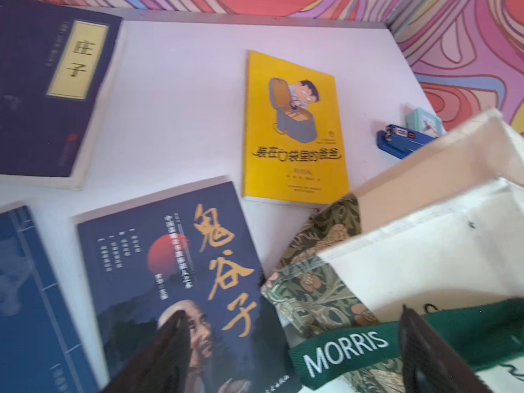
**Question:** In which direction, rightward or leftward from the camera, would a sideways sweep of the labelled book at 169,253 bring it into contact with the dark book at 9,100? Format: JSON
**Answer:** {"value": "leftward"}

**Question:** Which way would a fan aimed from the labelled book at 169,253 at the dark book at 9,100 push the air, right or left as seen by the camera? Format: JSON
**Answer:** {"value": "left"}

**Question:** With only the camera's flash as light, would the yellow book at 295,150 receive more flash light than the dark book at 9,100? Format: JSON
**Answer:** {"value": "no"}

